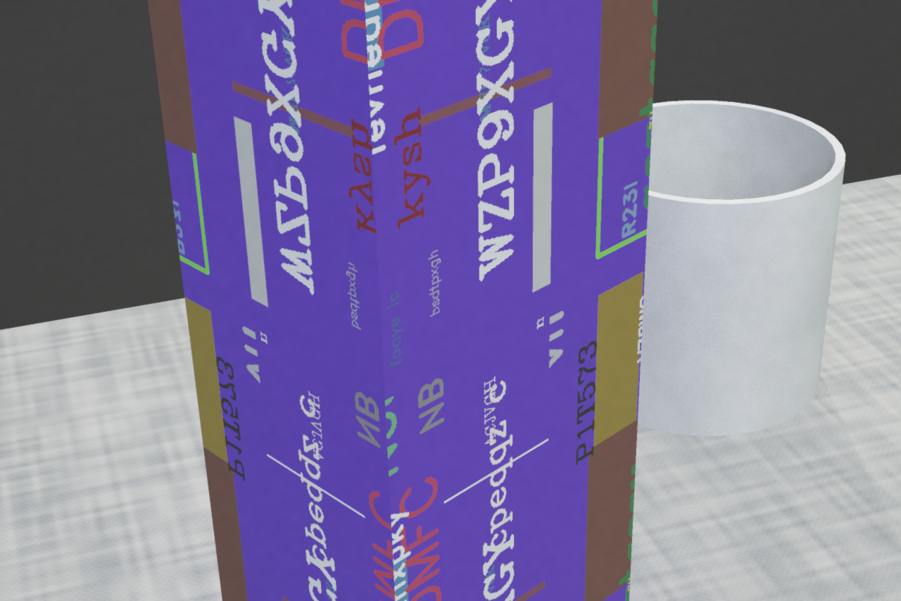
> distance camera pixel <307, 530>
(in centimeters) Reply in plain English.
The camera is 31.3 cm from pixel <307, 530>.
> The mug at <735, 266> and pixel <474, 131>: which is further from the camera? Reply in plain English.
the mug at <735, 266>
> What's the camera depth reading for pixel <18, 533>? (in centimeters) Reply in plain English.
Approximately 44.6 cm.
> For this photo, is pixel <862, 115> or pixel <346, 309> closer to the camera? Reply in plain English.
Pixel <346, 309>, by the look of it.
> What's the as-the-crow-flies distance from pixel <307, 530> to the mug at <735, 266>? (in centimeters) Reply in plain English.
Roughly 19.4 cm.
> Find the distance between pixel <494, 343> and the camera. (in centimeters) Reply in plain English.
It's 29.2 cm away.
